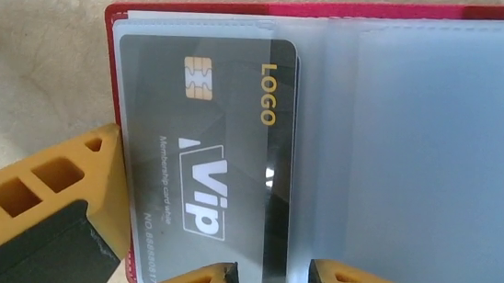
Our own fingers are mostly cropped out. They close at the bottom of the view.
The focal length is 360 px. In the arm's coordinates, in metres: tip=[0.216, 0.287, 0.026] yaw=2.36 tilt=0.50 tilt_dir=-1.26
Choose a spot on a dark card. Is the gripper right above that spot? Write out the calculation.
Dark card: pixel (210, 158)
Where the gripper would land: (288, 260)
Gap right in the image ≈ -0.023 m
Gap up in the image ≈ 0.028 m
Image right, in the arm's axes = (cos(yaw), sin(yaw)) = (cos(2.36), sin(2.36)) = (-0.710, 0.704)
Image up, in the arm's axes = (-sin(yaw), cos(yaw)) = (-0.704, -0.710)
Move = gap right × image right + gap up × image up = -0.023 × (-0.710, 0.704) + 0.028 × (-0.704, -0.710) = (-0.003, -0.036) m
New position = tip + move = (0.216, 0.287) + (-0.003, -0.036) = (0.213, 0.251) m
Distance to move = √((-0.003)² + (-0.036)²) = 0.036 m
Lined up (within 0.02 m)? 0.036 ≥ 0.02, so no
